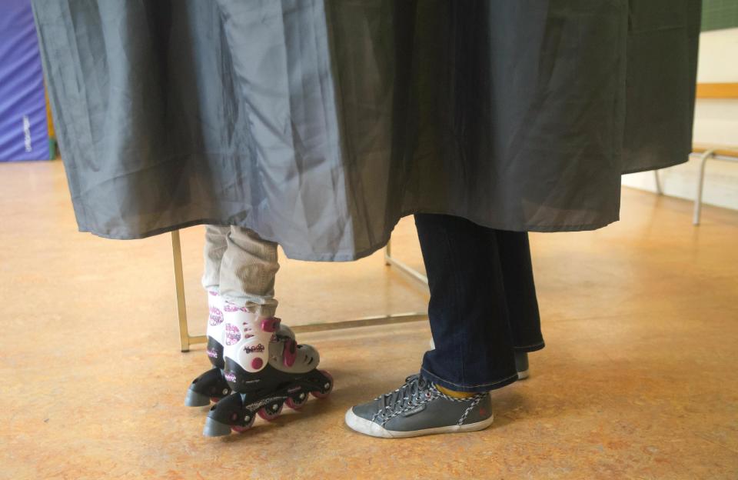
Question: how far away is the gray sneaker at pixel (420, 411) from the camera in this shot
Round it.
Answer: Roughly 1.8 metres.

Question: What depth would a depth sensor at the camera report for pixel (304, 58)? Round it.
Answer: Roughly 1.3 metres.

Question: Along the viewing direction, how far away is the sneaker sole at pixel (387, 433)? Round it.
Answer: Roughly 1.8 metres.

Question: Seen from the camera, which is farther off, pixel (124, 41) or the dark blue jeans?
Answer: The dark blue jeans.

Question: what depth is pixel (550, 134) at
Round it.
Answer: Roughly 1.4 metres.

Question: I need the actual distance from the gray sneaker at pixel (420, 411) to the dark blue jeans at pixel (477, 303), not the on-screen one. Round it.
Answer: Roughly 0.2 metres.

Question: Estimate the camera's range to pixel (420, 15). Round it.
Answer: Roughly 1.5 metres.

